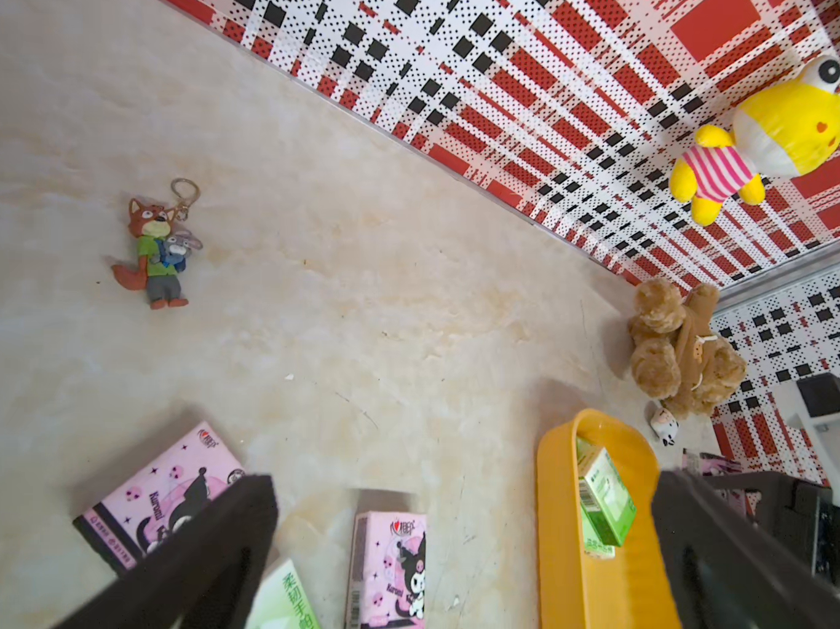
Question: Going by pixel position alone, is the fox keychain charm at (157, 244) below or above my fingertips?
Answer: above

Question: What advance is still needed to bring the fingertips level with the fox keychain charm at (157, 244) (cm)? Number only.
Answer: 21.1

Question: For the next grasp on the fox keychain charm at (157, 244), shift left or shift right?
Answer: left

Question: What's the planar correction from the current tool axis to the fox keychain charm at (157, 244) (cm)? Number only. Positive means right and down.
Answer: -22.2, 3.8

